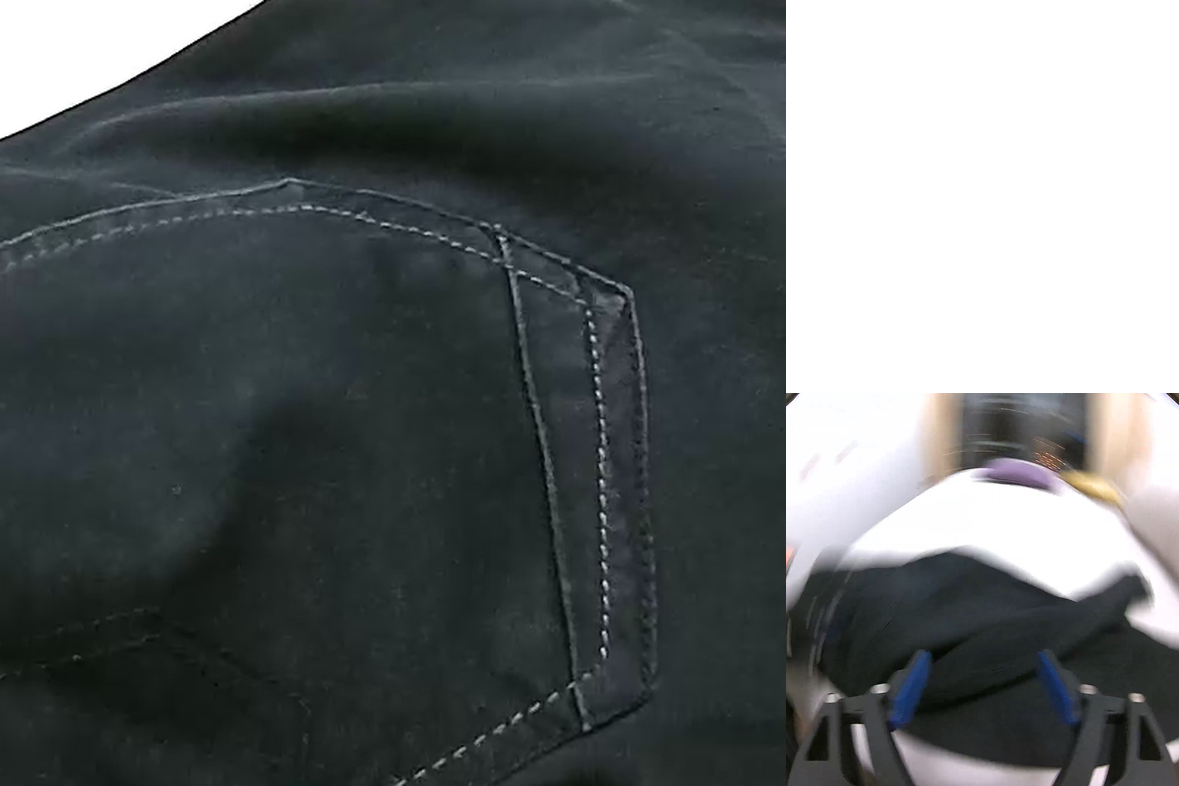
Taking depth into account, what's the distance between the surface at [46, 688] and the surface at [91, 670]? Answer: 0.3 inches
Please report the distance between the lens and the surface at [394, 669]. Answer: 4.5 inches
Along the viewing direction, how far away is the surface at [449, 578]? Answer: 4.8 inches
Of the surface at [116, 207] and the surface at [91, 670], which lies nearer to the camera? Answer: The surface at [91, 670]
What's the range from the camera to the surface at [605, 337]? Answer: 5.8 inches
Can you tell how far the surface at [46, 688] is from the camera? Answer: 4.2 inches
